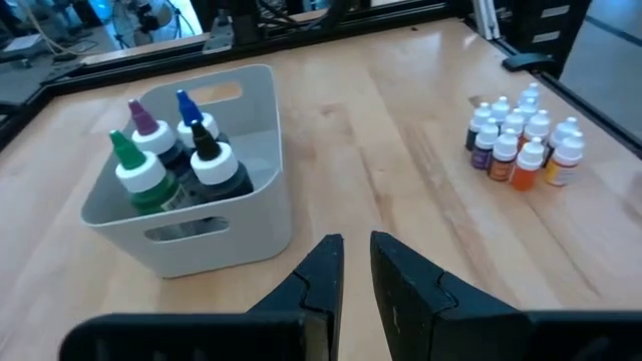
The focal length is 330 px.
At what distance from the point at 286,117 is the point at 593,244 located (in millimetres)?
324

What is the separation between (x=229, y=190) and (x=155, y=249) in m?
0.072

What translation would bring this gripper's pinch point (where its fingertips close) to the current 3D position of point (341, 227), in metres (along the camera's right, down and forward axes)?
(0.005, 0.017, 0.166)

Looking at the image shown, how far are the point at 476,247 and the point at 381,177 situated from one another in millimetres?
104

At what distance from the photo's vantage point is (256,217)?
220 millimetres

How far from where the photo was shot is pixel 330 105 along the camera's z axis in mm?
411

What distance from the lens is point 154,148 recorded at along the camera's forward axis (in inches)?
9.21

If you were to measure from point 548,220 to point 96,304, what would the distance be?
362mm

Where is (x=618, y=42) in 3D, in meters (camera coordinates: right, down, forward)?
(1.666, -0.799, 1.821)

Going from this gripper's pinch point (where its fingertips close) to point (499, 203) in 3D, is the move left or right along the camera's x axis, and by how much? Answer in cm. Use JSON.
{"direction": "right", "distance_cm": 13.6}

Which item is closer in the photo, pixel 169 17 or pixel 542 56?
pixel 542 56

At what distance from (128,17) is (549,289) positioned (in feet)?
11.874

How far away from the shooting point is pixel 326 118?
0.392m

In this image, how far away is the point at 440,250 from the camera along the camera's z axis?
24.6cm

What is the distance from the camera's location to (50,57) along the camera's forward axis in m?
3.200

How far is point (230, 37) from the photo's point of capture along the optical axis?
577mm

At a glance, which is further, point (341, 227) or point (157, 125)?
point (341, 227)

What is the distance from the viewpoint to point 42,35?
316.6cm

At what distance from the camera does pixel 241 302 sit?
240mm

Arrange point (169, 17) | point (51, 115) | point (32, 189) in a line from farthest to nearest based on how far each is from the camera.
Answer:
point (169, 17)
point (51, 115)
point (32, 189)

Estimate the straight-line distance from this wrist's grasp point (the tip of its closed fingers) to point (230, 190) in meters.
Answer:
0.128

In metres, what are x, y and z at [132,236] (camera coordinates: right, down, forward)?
(-0.127, 0.035, 0.214)

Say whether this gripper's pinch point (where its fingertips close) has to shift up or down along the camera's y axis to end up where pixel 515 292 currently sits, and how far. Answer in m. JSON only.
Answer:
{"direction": "down", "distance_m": 0.053}

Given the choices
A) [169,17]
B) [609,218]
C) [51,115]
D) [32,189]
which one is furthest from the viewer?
[169,17]

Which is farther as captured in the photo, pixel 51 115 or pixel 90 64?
pixel 90 64

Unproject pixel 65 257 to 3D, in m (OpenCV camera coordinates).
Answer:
(-0.238, 0.068, 0.296)

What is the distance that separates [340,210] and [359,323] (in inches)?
3.97
